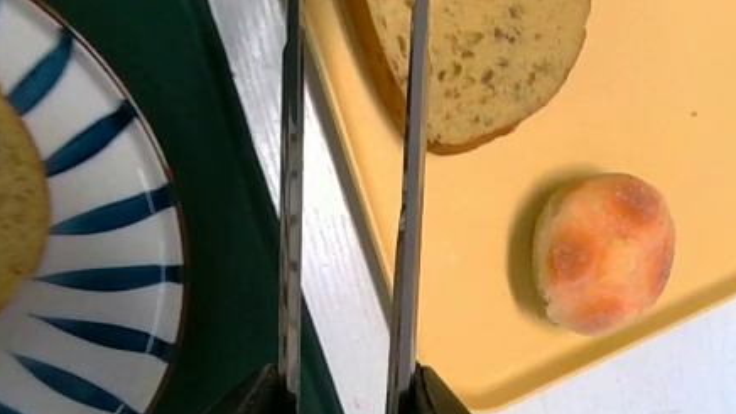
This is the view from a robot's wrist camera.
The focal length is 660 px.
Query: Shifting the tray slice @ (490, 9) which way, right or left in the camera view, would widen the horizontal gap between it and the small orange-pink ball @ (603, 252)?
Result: Left.
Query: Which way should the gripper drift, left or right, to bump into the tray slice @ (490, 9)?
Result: Right.
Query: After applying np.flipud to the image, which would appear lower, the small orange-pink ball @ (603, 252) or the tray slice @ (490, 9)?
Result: The tray slice.
